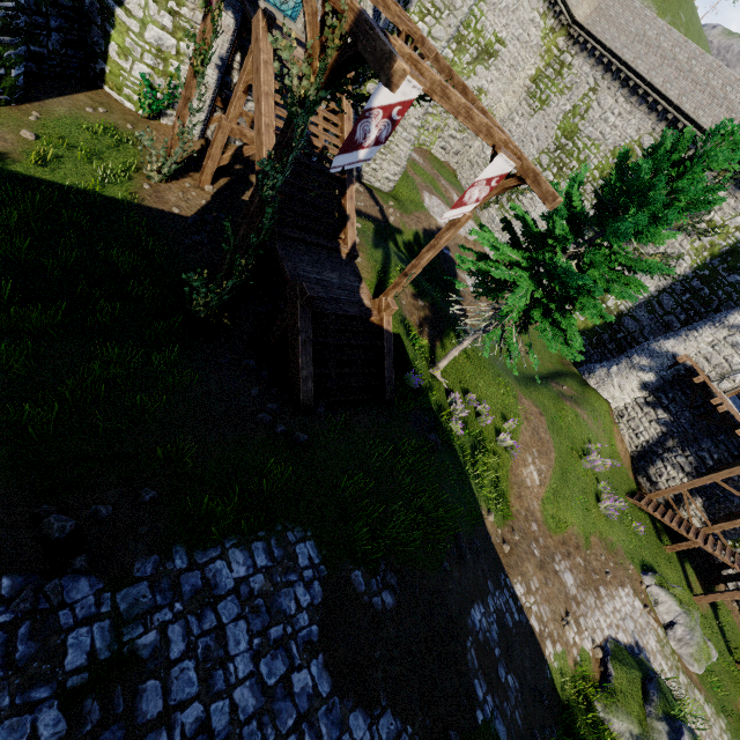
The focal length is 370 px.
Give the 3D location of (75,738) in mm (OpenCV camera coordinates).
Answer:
(-2642, 3307, 3322)

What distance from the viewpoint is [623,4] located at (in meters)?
26.2

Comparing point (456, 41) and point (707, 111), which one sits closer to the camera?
point (707, 111)

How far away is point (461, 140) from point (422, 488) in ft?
117

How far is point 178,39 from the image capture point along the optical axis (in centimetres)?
1245

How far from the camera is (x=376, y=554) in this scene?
6707 mm

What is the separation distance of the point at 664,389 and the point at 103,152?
99.2 feet

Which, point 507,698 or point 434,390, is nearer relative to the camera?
point 507,698

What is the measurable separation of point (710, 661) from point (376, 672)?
19153 mm

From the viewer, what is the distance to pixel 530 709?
8.64 metres

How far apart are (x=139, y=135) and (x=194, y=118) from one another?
4366 millimetres

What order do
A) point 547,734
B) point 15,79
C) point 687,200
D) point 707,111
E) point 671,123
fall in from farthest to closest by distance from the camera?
point 671,123, point 707,111, point 15,79, point 687,200, point 547,734

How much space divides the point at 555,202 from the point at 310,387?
747 centimetres

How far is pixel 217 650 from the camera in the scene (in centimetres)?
435

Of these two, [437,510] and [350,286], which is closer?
[437,510]

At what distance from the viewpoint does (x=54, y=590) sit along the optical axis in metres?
3.85

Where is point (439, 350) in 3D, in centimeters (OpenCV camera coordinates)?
(307, -84, 1625)

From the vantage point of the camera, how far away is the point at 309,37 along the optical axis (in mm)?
5738

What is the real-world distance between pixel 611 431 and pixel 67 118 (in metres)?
29.7

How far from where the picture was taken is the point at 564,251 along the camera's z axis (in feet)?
39.4

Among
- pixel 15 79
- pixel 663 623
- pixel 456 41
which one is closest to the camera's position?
pixel 15 79

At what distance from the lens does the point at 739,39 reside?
73438 millimetres

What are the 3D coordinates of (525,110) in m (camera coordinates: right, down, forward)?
(13.33, -22.25, 31.72)
